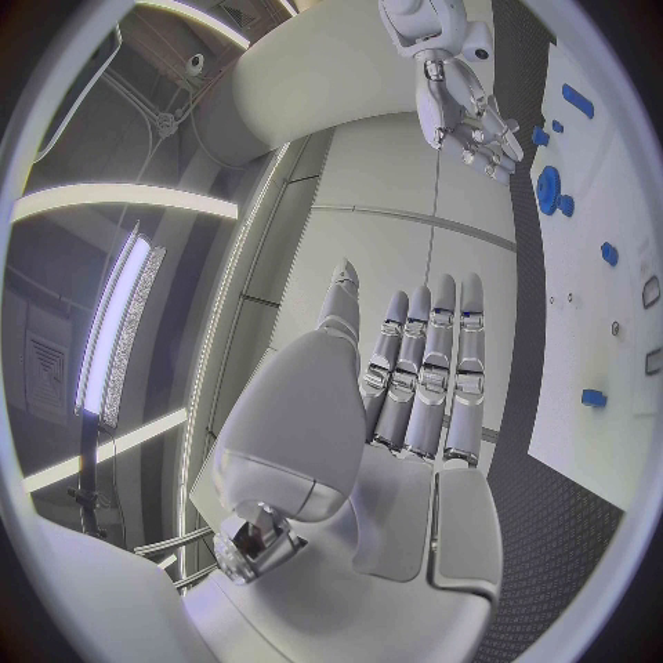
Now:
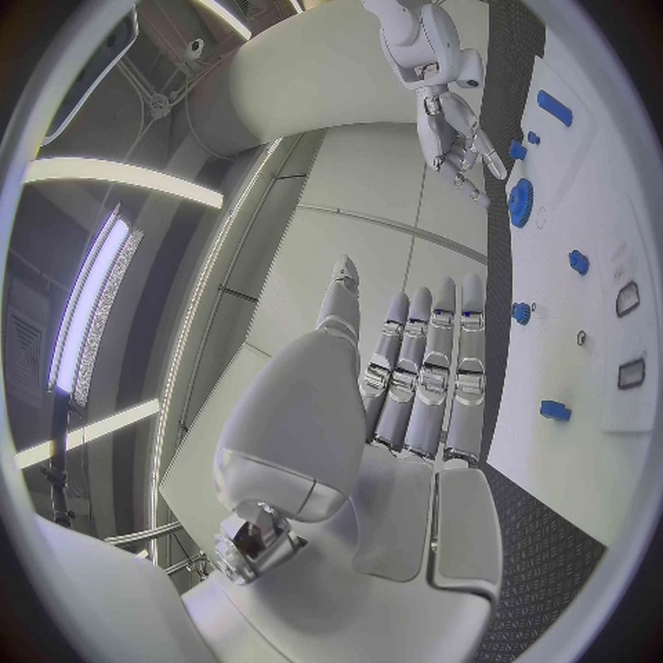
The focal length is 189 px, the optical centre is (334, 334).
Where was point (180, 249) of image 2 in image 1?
[199, 262]
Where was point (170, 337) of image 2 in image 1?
[194, 348]
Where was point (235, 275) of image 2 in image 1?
[255, 282]
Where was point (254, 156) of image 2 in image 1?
[265, 163]
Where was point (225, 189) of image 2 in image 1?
[239, 199]
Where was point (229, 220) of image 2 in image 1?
[245, 228]
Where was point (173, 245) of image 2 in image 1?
[191, 258]
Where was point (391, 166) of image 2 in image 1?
[404, 157]
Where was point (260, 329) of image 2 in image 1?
[284, 333]
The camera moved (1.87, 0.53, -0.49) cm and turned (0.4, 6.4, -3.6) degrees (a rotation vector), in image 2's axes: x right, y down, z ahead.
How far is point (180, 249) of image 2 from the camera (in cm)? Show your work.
In image 1: (199, 262)
Lens distortion: too large to triangulate
Estimated depth ~ 162.7 cm
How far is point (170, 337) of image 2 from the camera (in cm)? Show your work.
In image 1: (194, 348)
Lens distortion: too large to triangulate
Estimated depth ~ 154.7 cm
